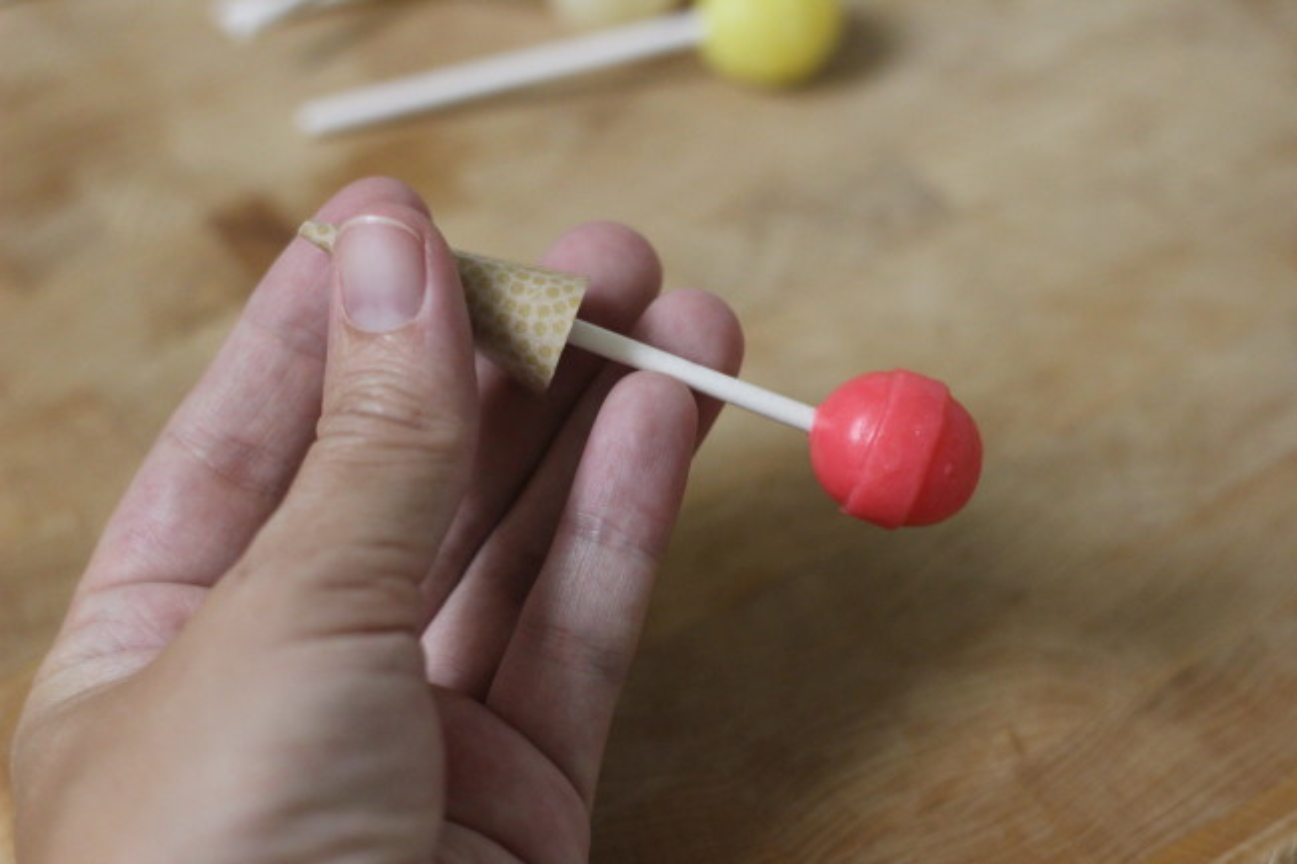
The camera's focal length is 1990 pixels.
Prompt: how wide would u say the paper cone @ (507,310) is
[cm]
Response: 1.3 cm

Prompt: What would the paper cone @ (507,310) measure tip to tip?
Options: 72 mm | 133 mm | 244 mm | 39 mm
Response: 39 mm

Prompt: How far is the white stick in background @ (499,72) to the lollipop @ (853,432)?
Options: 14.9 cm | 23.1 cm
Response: 14.9 cm

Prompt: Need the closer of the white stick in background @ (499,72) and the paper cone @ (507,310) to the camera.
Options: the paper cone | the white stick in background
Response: the paper cone

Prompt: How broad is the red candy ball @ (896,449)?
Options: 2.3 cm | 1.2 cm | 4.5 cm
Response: 2.3 cm

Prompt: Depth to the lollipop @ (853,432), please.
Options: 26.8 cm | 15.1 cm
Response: 26.8 cm

